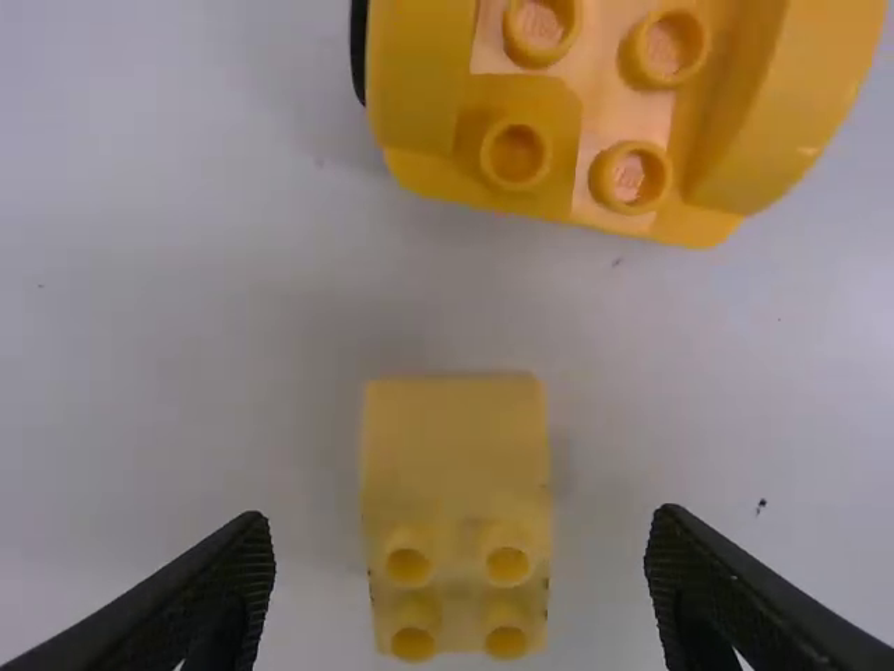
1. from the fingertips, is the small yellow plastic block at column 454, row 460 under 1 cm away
no
